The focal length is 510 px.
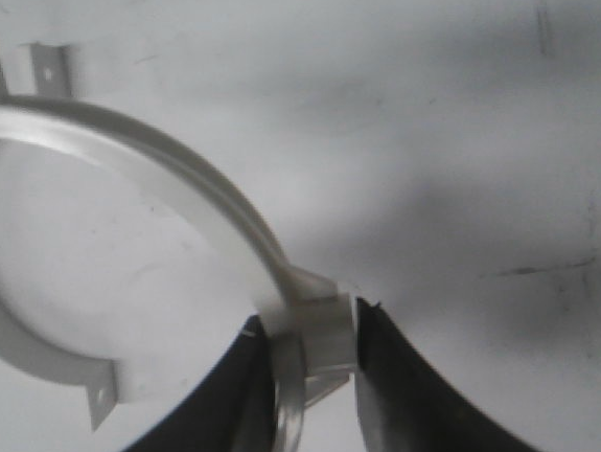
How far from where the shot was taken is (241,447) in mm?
73

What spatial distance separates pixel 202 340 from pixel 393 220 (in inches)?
3.77

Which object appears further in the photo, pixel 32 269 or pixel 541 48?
pixel 32 269

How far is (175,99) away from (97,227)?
6.4cm

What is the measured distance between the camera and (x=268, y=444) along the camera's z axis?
3.85 inches

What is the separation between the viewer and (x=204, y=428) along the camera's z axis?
73 mm

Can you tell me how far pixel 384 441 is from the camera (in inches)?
3.44

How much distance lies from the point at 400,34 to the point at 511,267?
9.8cm

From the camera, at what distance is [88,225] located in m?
0.22

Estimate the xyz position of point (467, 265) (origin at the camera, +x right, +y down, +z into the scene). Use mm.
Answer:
(65, 15, 201)

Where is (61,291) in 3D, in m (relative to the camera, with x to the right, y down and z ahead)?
(-0.103, 0.028, 0.226)

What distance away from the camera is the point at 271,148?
0.20m

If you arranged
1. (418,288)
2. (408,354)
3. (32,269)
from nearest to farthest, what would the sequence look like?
(408,354), (418,288), (32,269)

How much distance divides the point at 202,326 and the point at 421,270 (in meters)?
0.10

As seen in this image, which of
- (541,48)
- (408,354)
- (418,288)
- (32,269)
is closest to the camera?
(408,354)

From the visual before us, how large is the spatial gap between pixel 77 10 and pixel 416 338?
186mm

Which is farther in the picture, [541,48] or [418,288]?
[418,288]

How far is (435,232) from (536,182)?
41 millimetres

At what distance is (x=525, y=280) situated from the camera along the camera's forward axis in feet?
0.66

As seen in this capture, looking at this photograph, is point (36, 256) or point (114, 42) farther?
point (36, 256)

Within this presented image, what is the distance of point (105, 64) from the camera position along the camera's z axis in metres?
0.20

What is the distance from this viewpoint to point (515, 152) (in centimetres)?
19.0

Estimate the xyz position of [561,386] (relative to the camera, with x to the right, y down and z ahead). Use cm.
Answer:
(10.3, 6.3, 20.6)
